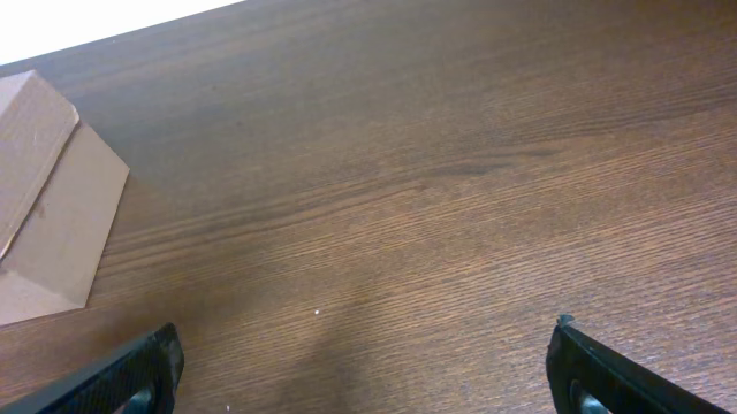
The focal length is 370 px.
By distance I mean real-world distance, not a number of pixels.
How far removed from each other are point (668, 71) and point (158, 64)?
1.735ft

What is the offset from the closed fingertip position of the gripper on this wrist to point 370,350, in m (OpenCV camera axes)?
(0.003, 0.045, 0.111)

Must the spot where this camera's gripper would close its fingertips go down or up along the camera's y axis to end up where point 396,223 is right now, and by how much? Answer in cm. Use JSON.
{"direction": "up", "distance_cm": 2.3}

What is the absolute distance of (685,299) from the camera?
197 mm

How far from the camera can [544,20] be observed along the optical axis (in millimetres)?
382

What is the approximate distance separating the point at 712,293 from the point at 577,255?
0.07 m

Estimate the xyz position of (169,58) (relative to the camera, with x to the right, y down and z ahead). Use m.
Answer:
(-0.242, -0.183, 0.460)

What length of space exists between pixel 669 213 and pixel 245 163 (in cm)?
30.5

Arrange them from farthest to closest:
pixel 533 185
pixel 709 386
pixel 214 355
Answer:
pixel 533 185, pixel 214 355, pixel 709 386

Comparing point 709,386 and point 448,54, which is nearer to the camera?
point 709,386

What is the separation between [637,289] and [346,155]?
21.1 cm

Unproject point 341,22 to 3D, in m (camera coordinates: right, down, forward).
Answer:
(-0.028, -0.220, 0.445)

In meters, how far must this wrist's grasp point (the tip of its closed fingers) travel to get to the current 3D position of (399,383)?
0.12

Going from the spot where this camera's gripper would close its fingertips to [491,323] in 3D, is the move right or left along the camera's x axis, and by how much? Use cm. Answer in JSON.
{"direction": "right", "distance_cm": 6.9}

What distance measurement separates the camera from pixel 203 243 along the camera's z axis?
0.27 meters

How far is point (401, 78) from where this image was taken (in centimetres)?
35.7

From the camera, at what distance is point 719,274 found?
0.663 feet

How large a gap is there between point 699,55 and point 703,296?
0.768 ft

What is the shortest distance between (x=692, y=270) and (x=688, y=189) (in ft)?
0.20

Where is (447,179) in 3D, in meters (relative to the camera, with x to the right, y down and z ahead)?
(0.060, -0.019, 0.272)

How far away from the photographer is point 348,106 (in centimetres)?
34.3

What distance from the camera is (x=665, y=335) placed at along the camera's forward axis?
18.8 centimetres

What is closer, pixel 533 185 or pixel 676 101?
pixel 533 185

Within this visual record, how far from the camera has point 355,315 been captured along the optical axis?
0.22 m

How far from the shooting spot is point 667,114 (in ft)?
0.91

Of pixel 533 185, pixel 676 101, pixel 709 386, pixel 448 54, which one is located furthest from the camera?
pixel 448 54

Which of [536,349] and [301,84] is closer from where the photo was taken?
[536,349]
